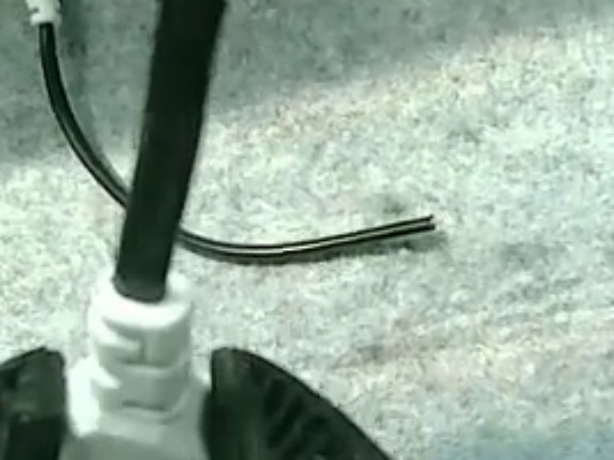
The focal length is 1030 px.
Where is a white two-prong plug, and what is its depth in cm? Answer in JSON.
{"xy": [129, 445], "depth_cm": 11.3}
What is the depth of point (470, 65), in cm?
24.5
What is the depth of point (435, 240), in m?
0.243
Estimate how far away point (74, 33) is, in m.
0.267
